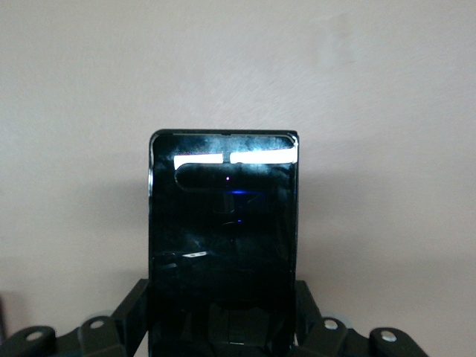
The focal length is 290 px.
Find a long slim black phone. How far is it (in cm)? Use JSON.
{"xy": [224, 186], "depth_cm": 13.0}
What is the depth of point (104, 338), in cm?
9.8
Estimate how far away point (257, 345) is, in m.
0.133
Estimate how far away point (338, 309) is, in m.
0.190
